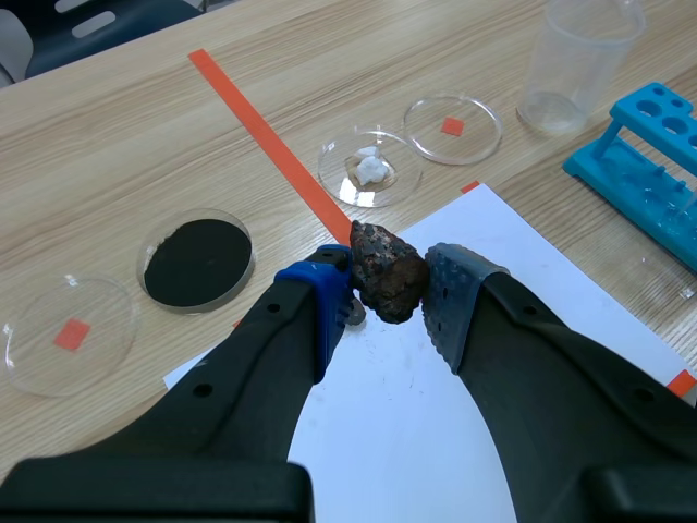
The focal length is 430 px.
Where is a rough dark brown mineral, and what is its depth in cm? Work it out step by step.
Location: (387, 271)
Endpoints: (352, 254), (420, 298)
Size in the image = √((420 − 352)² + (298 − 254)²) = 81 px
Real size ≈ 2.6 cm
Depth = focal length × real size ÷ size in the image = 430 × 2.6 ÷ 81 = 13.8 cm
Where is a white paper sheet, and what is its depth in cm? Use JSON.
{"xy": [436, 426], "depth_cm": 27.0}
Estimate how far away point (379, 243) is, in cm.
14.0
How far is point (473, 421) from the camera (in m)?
0.271
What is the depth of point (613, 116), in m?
0.324
